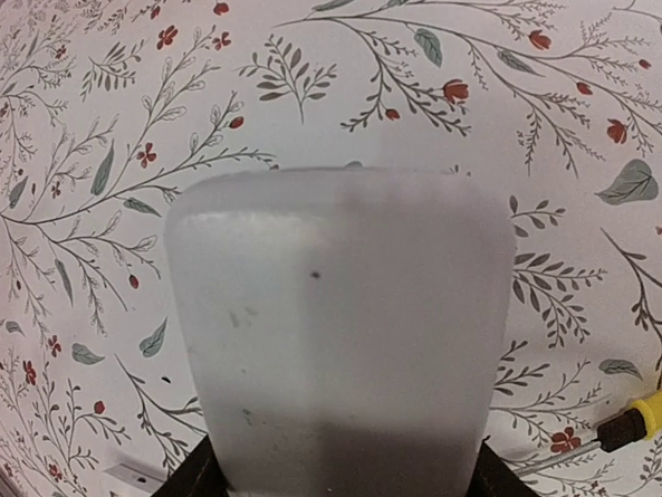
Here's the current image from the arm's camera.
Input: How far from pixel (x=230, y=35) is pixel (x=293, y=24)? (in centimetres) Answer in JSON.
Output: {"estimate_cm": 3.7}
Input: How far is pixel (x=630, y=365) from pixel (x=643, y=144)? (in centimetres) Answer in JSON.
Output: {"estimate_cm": 9.8}
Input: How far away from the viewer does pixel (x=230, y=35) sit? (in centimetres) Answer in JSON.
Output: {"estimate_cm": 18.3}
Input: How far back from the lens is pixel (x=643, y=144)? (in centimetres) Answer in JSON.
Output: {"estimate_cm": 12.7}
